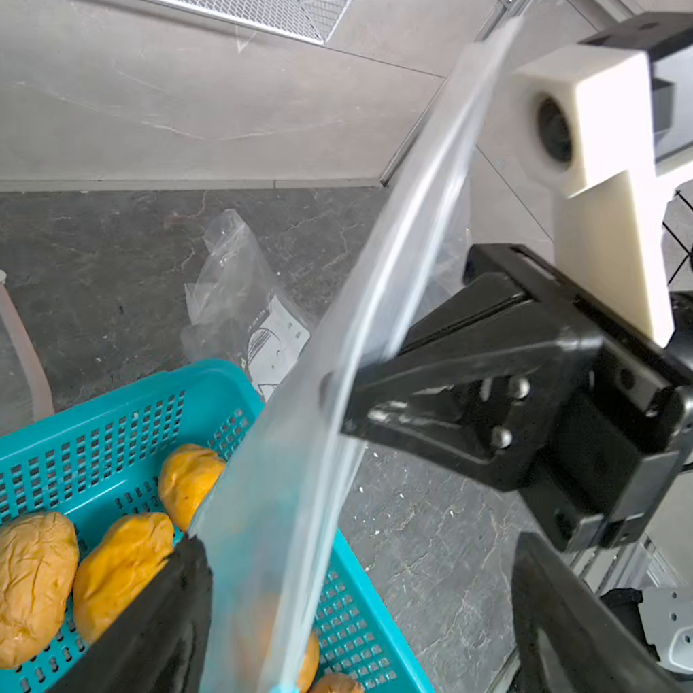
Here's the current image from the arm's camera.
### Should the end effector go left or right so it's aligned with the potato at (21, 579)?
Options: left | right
left

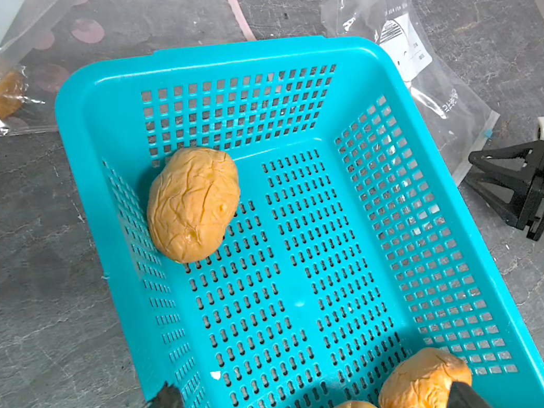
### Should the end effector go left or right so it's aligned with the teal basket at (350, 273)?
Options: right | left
right

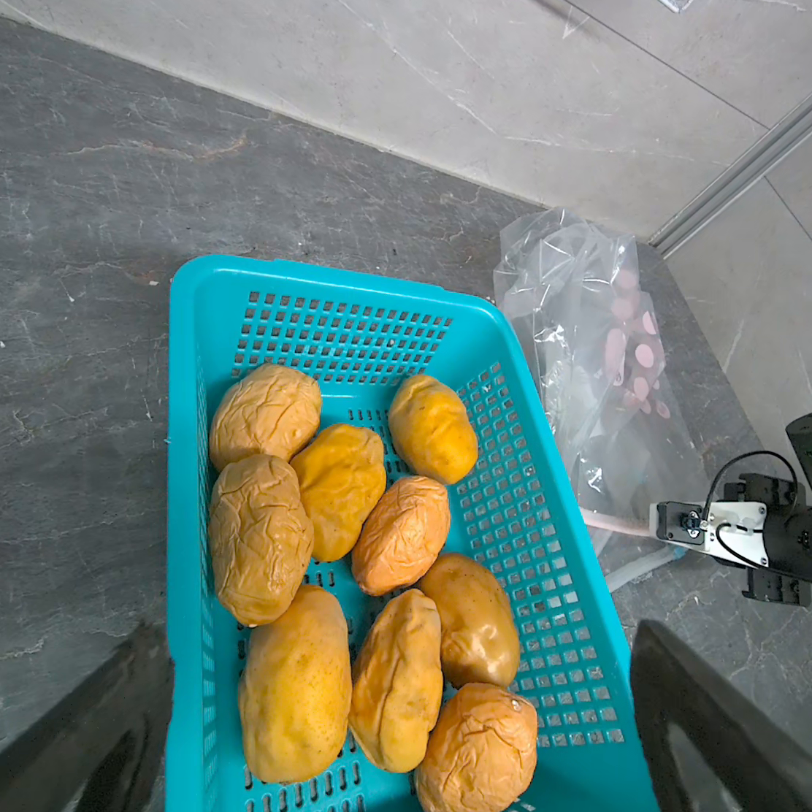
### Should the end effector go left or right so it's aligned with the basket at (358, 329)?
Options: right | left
left

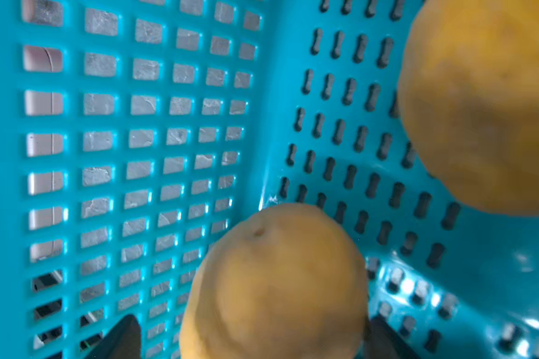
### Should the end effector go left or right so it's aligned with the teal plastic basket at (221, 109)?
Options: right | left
left

